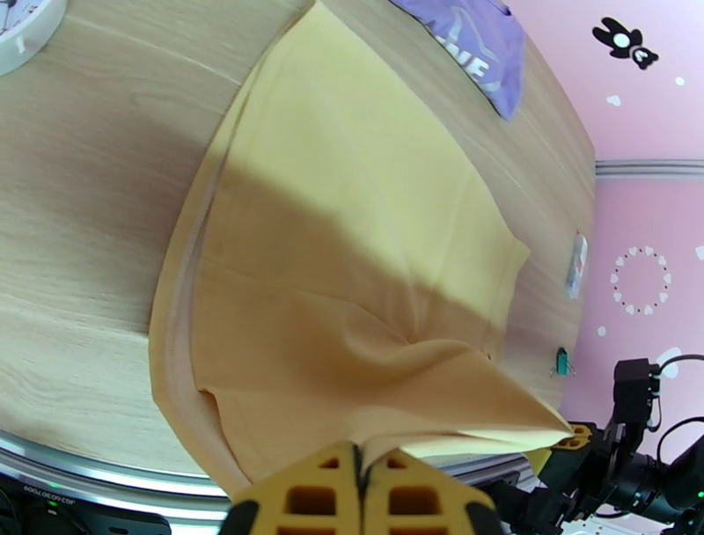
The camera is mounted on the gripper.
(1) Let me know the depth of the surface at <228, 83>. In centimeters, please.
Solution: 21.6 cm.
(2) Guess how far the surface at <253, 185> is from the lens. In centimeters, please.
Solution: 23.6 cm.
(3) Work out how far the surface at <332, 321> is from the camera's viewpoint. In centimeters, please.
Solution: 26.2 cm.
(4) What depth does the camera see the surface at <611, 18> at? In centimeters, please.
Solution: 37.0 cm.
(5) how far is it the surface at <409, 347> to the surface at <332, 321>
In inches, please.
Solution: 2.6 in.
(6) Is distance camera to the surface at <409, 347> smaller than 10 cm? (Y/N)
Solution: N.
